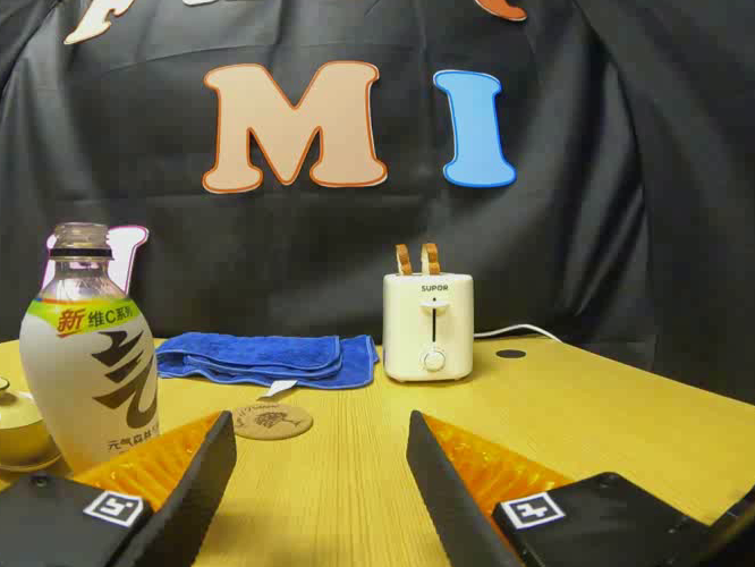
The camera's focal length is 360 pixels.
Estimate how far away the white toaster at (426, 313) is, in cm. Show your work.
Physical size ≈ 11.2 cm
Edge pixels: (383, 313), (474, 313)
Size in pixels = 474 − 383 = 91 px
Depth = focal length × physical size / size in pixels = 360 × 11.2 / 91 = 44.3 cm
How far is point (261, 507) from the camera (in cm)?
18.7
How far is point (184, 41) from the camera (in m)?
0.652
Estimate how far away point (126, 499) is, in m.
0.065
